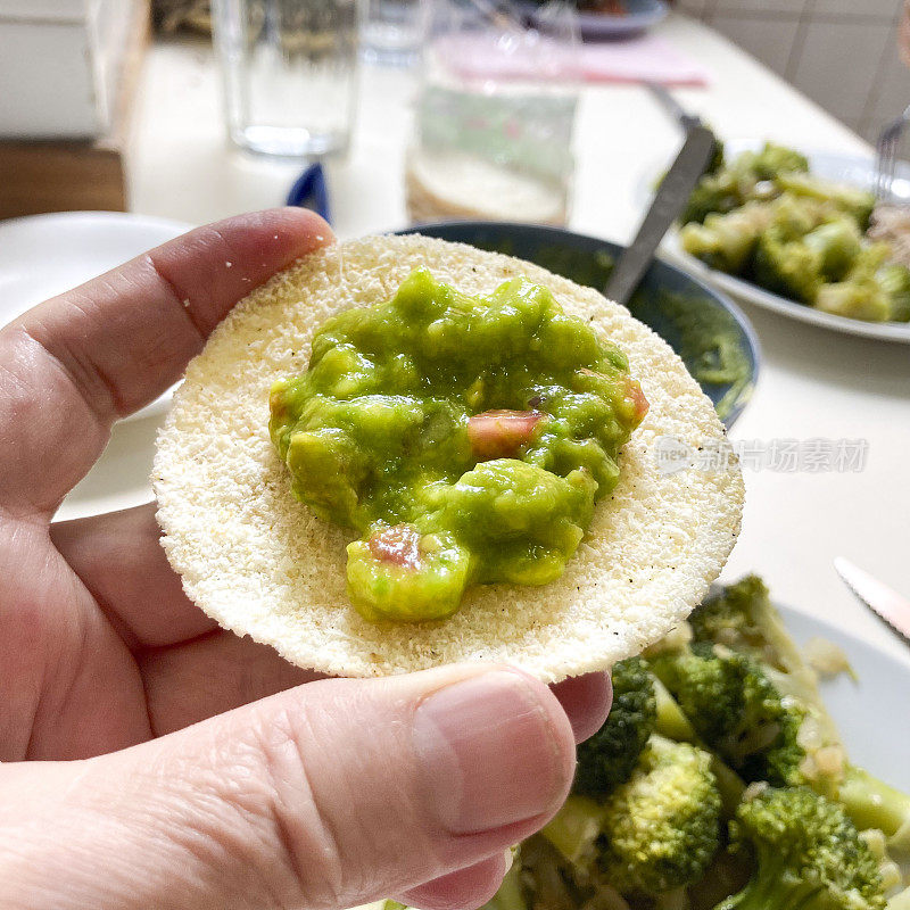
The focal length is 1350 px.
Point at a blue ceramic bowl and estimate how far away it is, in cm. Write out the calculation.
Position in the image: (652, 304)
Endpoints: (420, 225), (758, 365)
Size in pixels = sqrt((758 - 420)^2 + (365 - 225)^2) = 366 px
Real size ≈ 14.5 cm
Distance = focal length * real size / size in pixels = 1350 * 14.5 / 366 = 53.5 cm
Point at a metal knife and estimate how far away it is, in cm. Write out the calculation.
Position in the image: (661, 212)
Endpoints: (613, 298), (706, 127)
Size in pixels = sqrt((706 - 613)^2 + (298 - 127)^2) = 195 px
Real size ≈ 7.9 cm
Distance = focal length * real size / size in pixels = 1350 * 7.9 / 195 = 54.7 cm
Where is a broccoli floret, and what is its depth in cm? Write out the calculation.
Position in the image: (662, 821)
Endpoints: (635, 892), (689, 745)
Size in pixels = sqrt((689 - 635)^2 + (892 - 745)^2) = 157 px
Real size ≈ 4.7 cm
Distance = focal length * real size / size in pixels = 1350 * 4.7 / 157 = 40.4 cm
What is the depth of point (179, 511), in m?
0.367
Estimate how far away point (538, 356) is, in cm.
37.1
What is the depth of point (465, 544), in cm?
34.2
